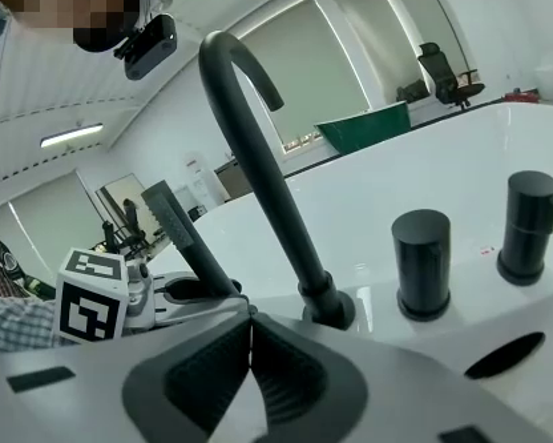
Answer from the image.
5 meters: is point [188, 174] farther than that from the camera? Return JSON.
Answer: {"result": false}
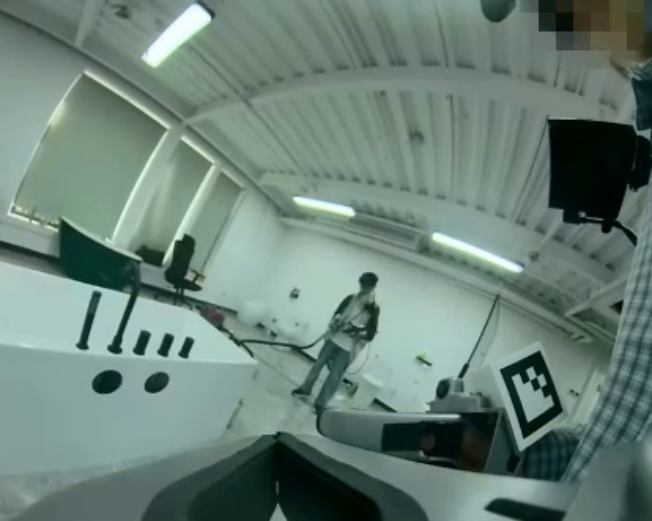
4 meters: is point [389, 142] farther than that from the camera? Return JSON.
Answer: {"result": false}
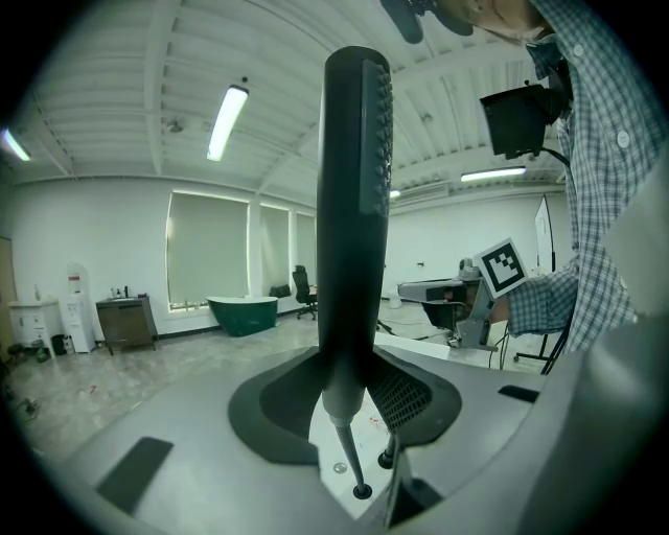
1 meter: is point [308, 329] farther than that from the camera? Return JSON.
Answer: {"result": true}
